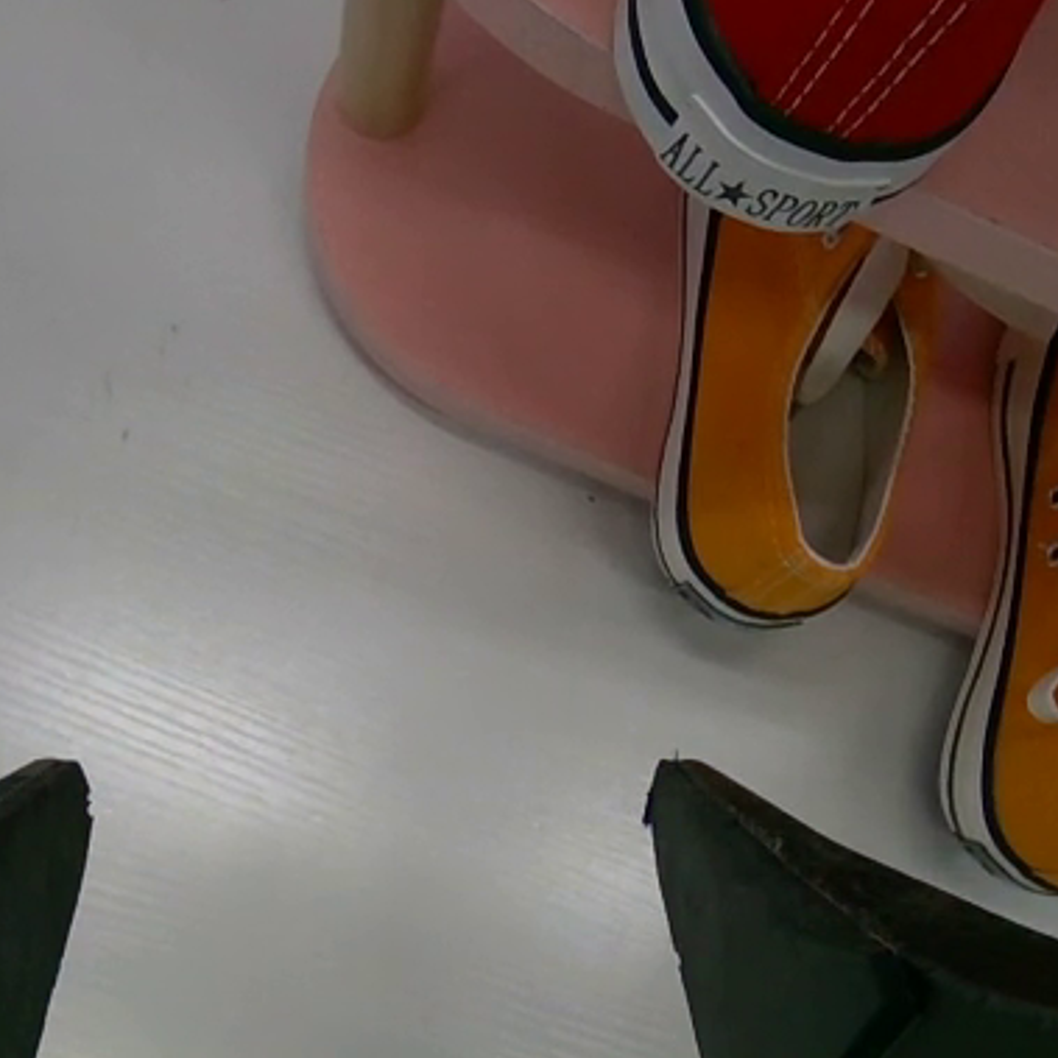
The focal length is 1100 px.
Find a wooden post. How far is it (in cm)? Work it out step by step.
Position in the image: (386, 29)
Edge pixels: (342, 50), (429, 58)
Span in pixels = √((429 − 342)² + (58 − 50)²) = 87 px
Real span ≈ 2.7 cm
Depth = focal length × real span / span in pixels = 1100 × 2.7 / 87 = 34.1 cm
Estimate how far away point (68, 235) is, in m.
0.380
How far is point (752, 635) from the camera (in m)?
0.390
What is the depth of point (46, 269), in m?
0.377
